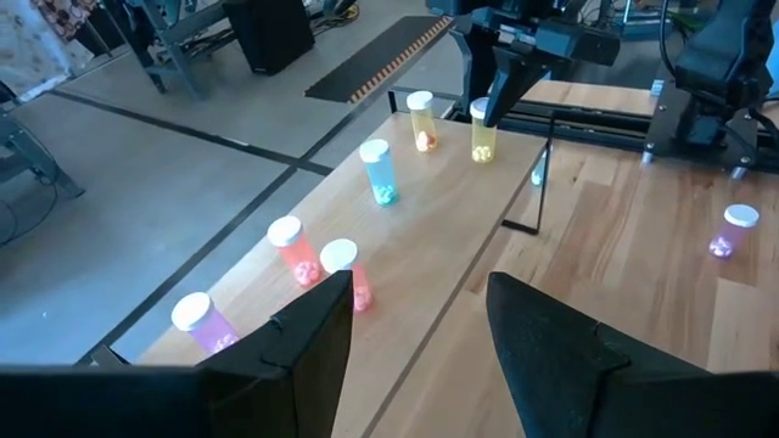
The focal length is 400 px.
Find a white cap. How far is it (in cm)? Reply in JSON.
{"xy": [338, 251], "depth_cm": 27.3}
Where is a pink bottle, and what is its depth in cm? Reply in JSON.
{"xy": [199, 320], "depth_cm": 25.4}
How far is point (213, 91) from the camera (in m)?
3.307
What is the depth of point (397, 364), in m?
0.271
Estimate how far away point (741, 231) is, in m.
0.407
